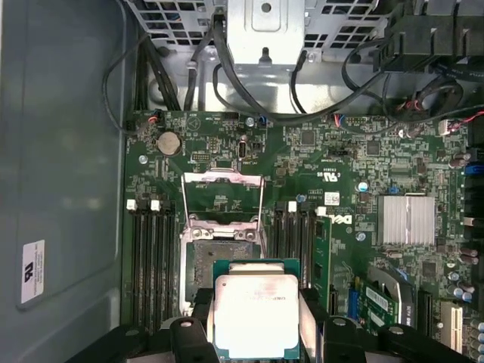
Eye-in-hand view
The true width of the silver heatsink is two inches.
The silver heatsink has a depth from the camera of ten inches.
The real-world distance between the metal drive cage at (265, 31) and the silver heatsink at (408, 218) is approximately seven inches.
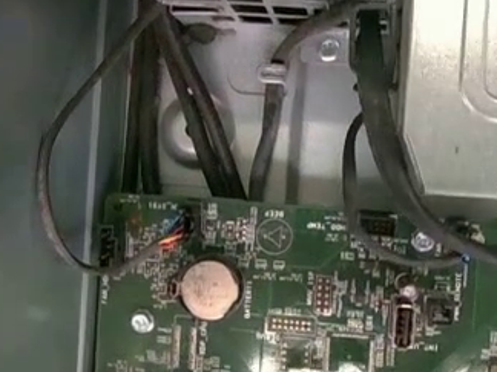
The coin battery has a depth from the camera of eight inches.
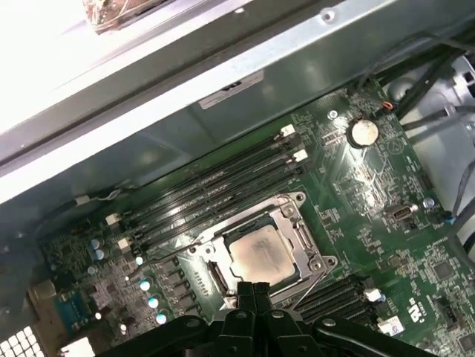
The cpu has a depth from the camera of nine inches.
